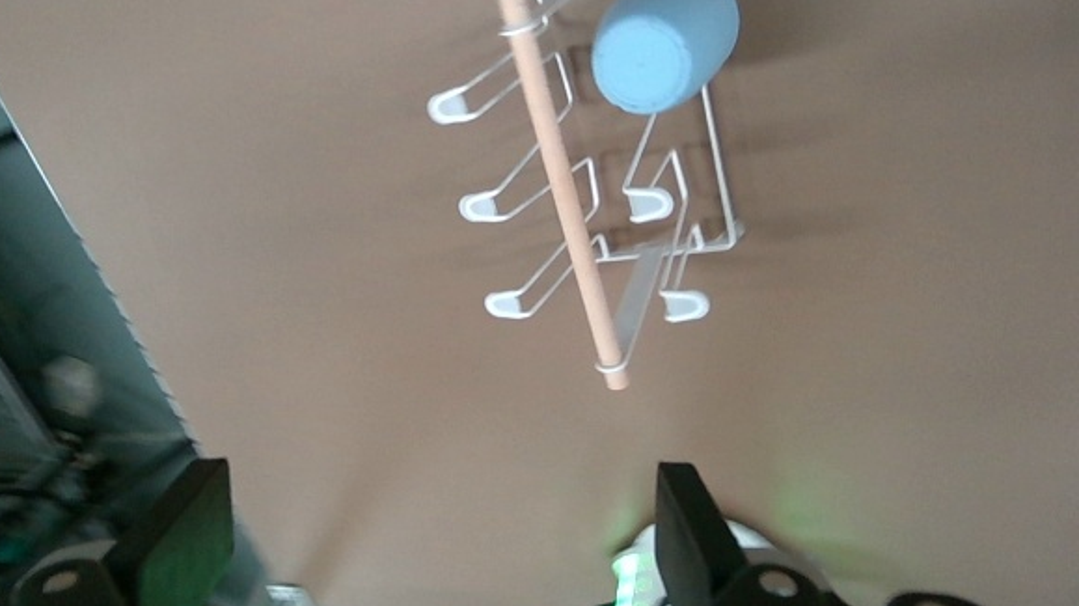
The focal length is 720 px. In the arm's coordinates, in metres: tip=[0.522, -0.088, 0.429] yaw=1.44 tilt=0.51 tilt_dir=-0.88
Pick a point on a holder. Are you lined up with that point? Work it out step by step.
Holder: at (561, 187)
Where the gripper would land: (683, 70)
Offset right in the picture ≈ -0.043 m
Offset up in the picture ≈ -0.030 m
Picture right, in the arm's axes = (cos(yaw), sin(yaw)) = (cos(1.44), sin(1.44)) = (0.130, 0.991)
Picture up, in the arm's axes = (-sin(yaw), cos(yaw)) = (-0.991, 0.130)
Move = offset right * picture right + offset up * picture up = -0.043 * (0.130, 0.991) + (-0.030) * (-0.991, 0.130) = (0.024, -0.047) m
Target = tip + move = (0.522, -0.088) + (0.024, -0.047) = (0.546, -0.135) m
Length of the move = sqrt(0.024^2 + (-0.047)^2) = 0.053 m
Lined up (within 0.02 m)? 0.053 >= 0.02, so no
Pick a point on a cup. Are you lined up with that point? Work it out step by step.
Cup: at (666, 40)
Where the gripper would land: (683, 70)
Offset right in the picture ≈ 0.006 m (measured parallel to the ground, though from here the point appears left of the landing spot)
Offset up in the picture ≈ 0.053 m
Picture right, in the arm's axes = (cos(yaw), sin(yaw)) = (cos(1.44), sin(1.44)) = (0.130, 0.991)
Picture up, in the arm's axes = (-sin(yaw), cos(yaw)) = (-0.991, 0.130)
Move = offset right * picture right + offset up * picture up = 0.006 * (0.130, 0.991) + 0.053 * (-0.991, 0.130) = (-0.052, 0.013) m
Target = tip + move = (0.522, -0.088) + (-0.052, 0.013) = (0.470, -0.075) m
Length of the move = sqrt((-0.052)^2 + 0.013^2) = 0.054 m
Lined up (within 0.02 m)? 0.054 >= 0.02, so no
